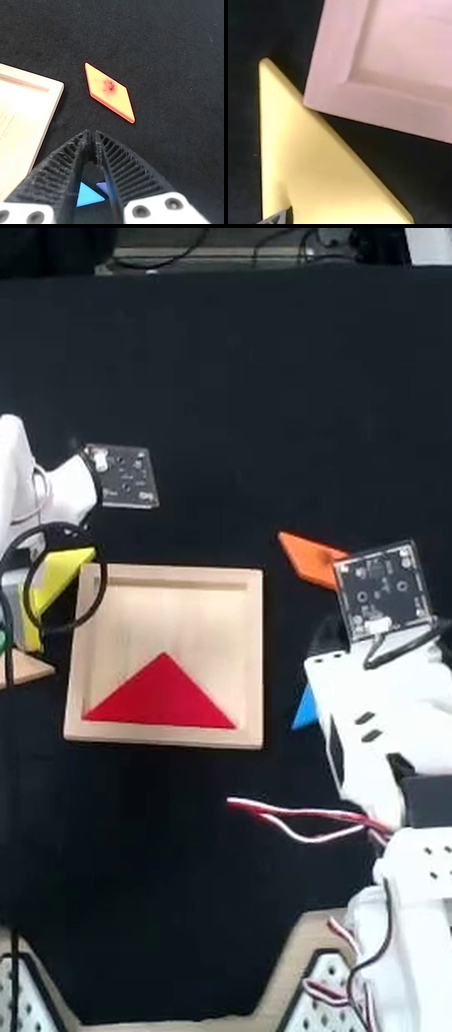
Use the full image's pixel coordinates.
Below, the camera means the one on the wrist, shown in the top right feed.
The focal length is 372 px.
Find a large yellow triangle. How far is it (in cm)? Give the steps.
Pixel: (323, 194)
Endpoints: (262, 190), (385, 186)
Size in pixels = √((385 − 262)² + (190 − 186)²) = 123 px
True size ≈ 4.1 cm
Depth = focal length × true size ÷ size in pixels = 372 × 4.1 ÷ 123 = 12.4 cm
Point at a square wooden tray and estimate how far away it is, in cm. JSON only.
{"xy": [448, 78], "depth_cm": 10.5}
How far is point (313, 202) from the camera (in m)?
0.125
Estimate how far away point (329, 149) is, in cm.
11.7
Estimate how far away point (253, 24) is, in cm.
10.5
